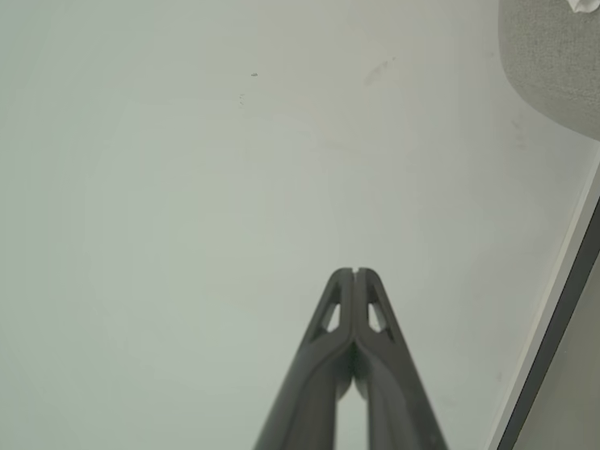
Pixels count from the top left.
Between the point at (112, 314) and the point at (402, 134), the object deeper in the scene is the point at (112, 314).
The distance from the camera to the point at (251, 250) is 66 cm.
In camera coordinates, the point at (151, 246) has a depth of 67 cm.
